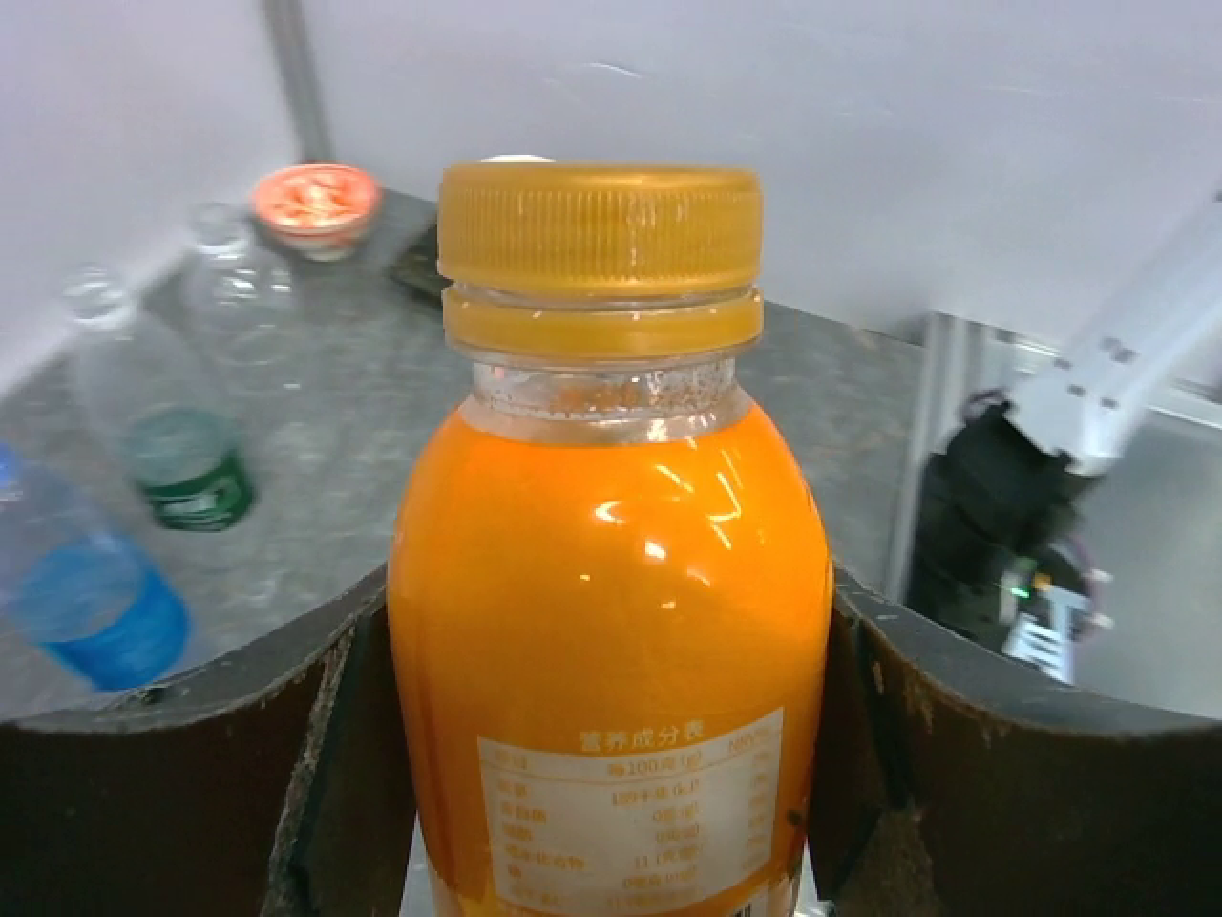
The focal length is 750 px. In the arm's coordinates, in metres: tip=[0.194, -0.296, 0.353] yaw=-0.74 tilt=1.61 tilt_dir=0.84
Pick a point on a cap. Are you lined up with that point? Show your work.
Cap: pixel (617, 258)
Going straight down, the gripper lands at: (591, 914)
Error right in the image ≈ -0.002 m
Error up in the image ≈ -0.018 m (as if seen from straight overhead; perspective puts the point's pixel above the landing spot)
Image right, in the arm's axes = (cos(yaw), sin(yaw)) = (cos(-0.74), sin(-0.74)) = (0.738, -0.674)
Image up, in the arm's axes = (-sin(yaw), cos(yaw)) = (0.674, 0.738)
Move = error right * image right + error up * image up = -0.002 * (0.738, -0.674) + (-0.018) * (0.674, 0.738) = (-0.014, -0.012) m
Goal = tip + move = (0.194, -0.296) + (-0.014, -0.012) = (0.180, -0.308) m
Distance to move = sqrt((-0.014)^2 + (-0.012)^2) = 0.018 m
Lined up (within 0.02 m)? 0.018 < 0.02, so yes
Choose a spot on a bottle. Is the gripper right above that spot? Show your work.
Bottle: pixel (608, 583)
Going straight down, the gripper lands at: (591, 914)
Error right in the image ≈ -0.003 m
Error up in the image ≈ -0.042 m (as if seen from straight overhead; perspective puts the point's pixel above the landing spot)
Image right, in the arm's axes = (cos(yaw), sin(yaw)) = (cos(-0.74), sin(-0.74)) = (0.738, -0.674)
Image up, in the arm's axes = (-sin(yaw), cos(yaw)) = (0.674, 0.738)
Move = error right * image right + error up * image up = -0.003 * (0.738, -0.674) + (-0.042) * (0.674, 0.738) = (-0.031, -0.029) m
Goal = tip + move = (0.194, -0.296) + (-0.031, -0.029) = (0.163, -0.325) m
Distance to move = sqrt((-0.031)^2 + (-0.029)^2) = 0.042 m
Lined up (within 0.02 m)? 0.042 >= 0.02, so no
